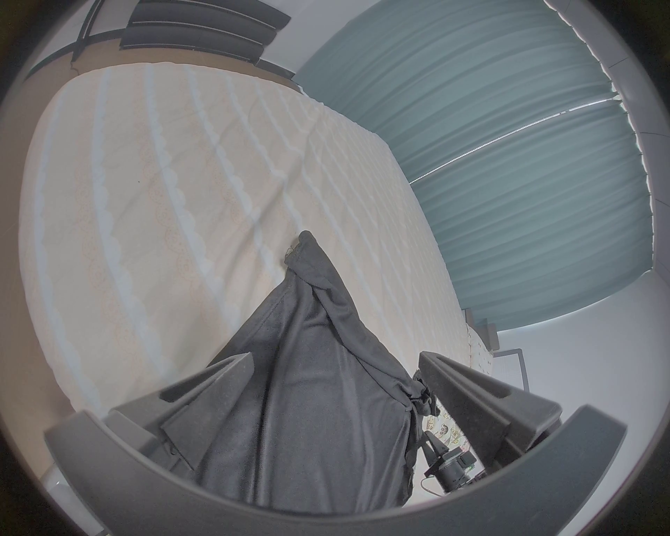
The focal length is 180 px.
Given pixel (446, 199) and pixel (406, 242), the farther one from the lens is pixel (446, 199).
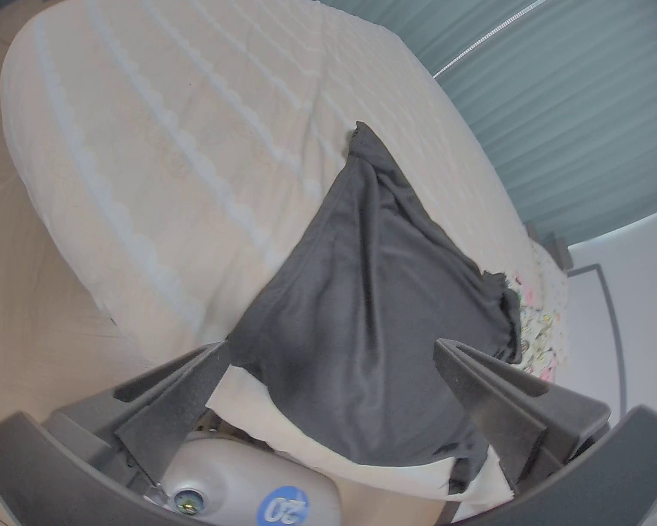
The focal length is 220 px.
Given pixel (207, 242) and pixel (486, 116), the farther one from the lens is pixel (486, 116).
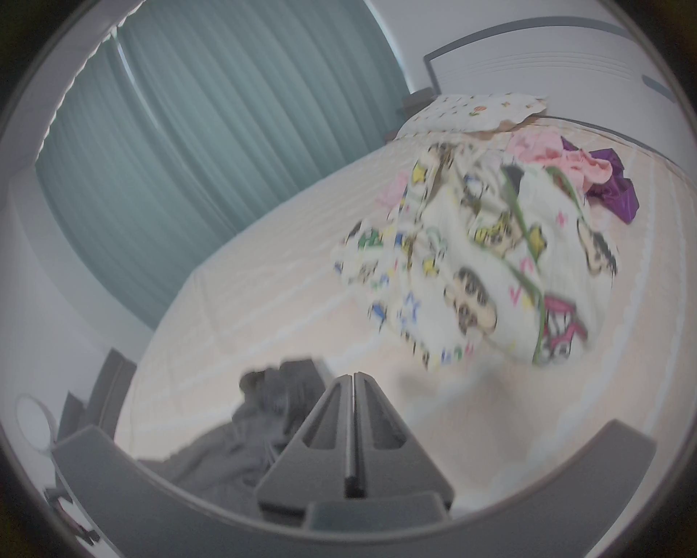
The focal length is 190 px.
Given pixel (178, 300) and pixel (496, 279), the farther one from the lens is pixel (178, 300).
